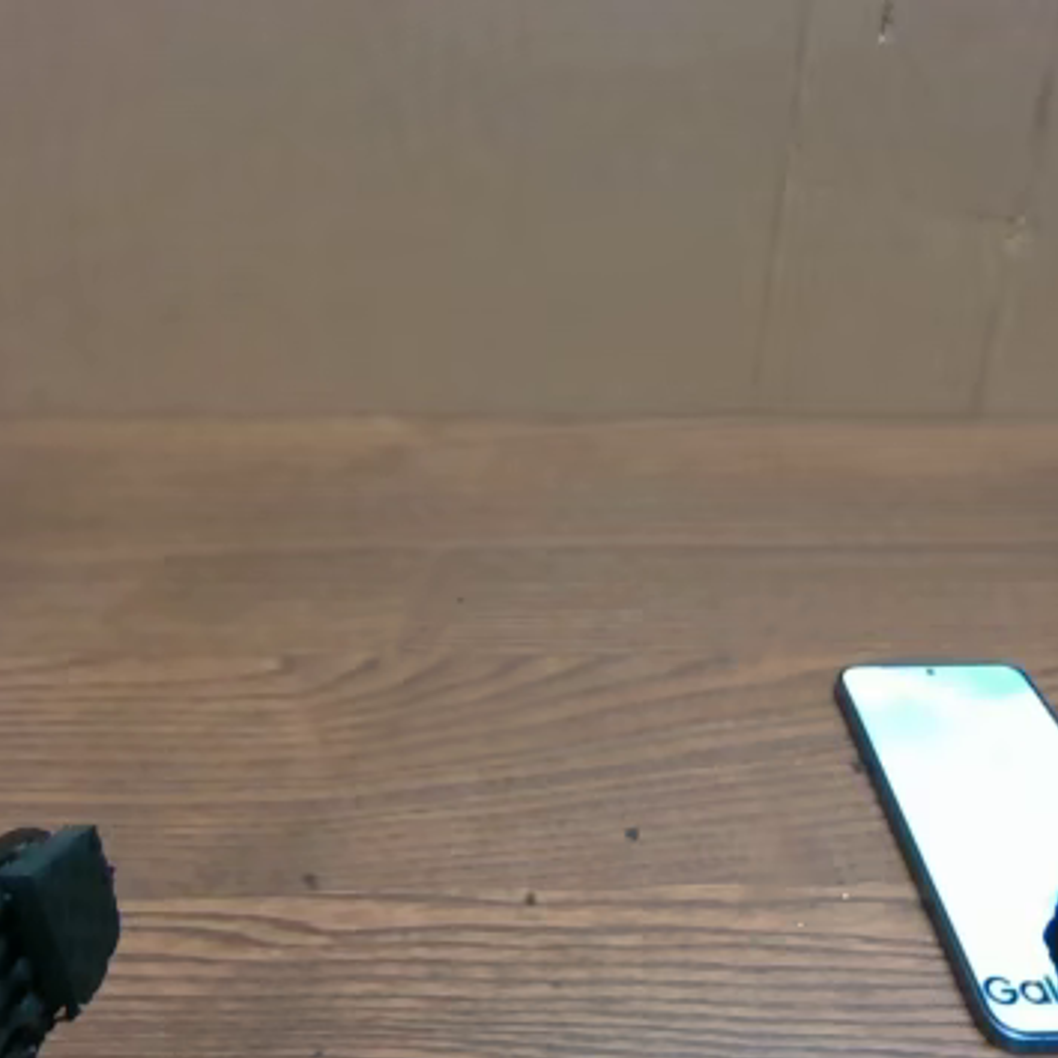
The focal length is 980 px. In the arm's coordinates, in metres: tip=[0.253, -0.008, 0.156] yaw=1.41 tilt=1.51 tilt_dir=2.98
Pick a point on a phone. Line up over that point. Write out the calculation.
Phone: at (996, 796)
Spot straight below the gripper: below the image
Gap right in the image ≈ 0.153 m
Gap up in the image ≈ 0.173 m
Image right, in the arm's axes = (cos(yaw), sin(yaw)) = (cos(1.41), sin(1.41)) = (0.160, 0.987)
Image up, in the arm's axes = (-sin(yaw), cos(yaw)) = (-0.987, 0.160)
Move = gap right * image right + gap up * image up = 0.153 * (0.160, 0.987) + 0.173 * (-0.987, 0.160) = (-0.146, 0.179) m
New position = tip + move = (0.253, -0.008) + (-0.146, 0.179) = (0.107, 0.171) m
Length of the move = sqrt((-0.146)^2 + 0.179^2) = 0.231 m
Lined up before moving (within 0.02 m)? 0.231 >= 0.02, so no
